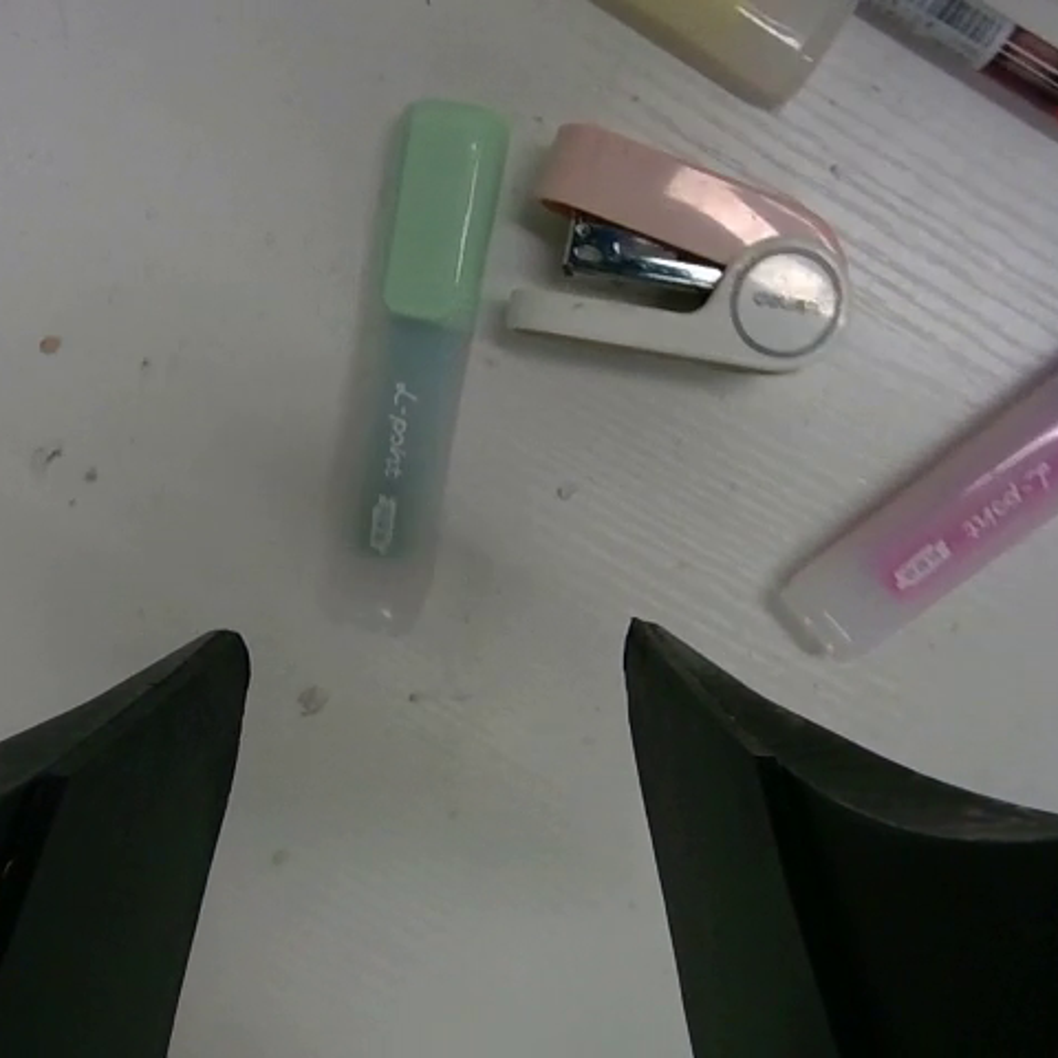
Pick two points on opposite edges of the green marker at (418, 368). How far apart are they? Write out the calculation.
Real size ≈ 9.8 cm
Edge pixels: (390, 556), (459, 105)
Apparent size = √((459 - 390)² + (556 - 105)²) = 456 px
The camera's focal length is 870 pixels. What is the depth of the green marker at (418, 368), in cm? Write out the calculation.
Distance = focal length · real size / apparent size = 870 · 9.8 / 456 = 18.7 cm
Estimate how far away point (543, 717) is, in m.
0.217
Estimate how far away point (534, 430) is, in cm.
20.3
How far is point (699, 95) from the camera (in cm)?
18.5
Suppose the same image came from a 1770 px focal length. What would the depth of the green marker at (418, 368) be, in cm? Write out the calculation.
Distance = focal length · real size / apparent size = 1770 · 9.8 / 456 = 38.0 cm
